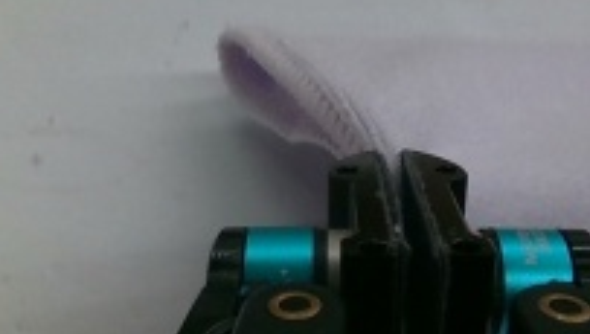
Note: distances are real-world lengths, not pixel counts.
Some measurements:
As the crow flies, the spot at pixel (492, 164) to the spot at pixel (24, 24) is 0.135 meters.
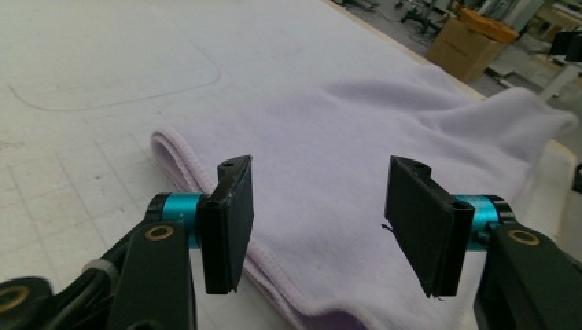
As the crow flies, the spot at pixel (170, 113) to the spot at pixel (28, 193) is 0.095 meters.
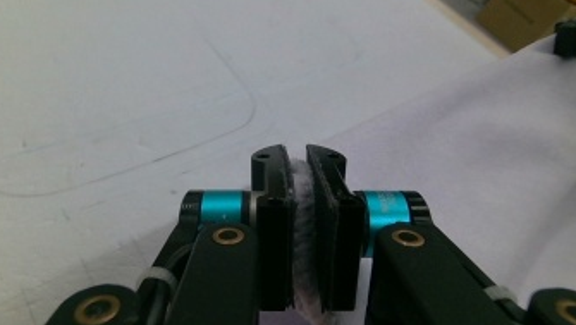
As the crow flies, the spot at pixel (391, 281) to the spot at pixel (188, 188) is 0.119 meters.
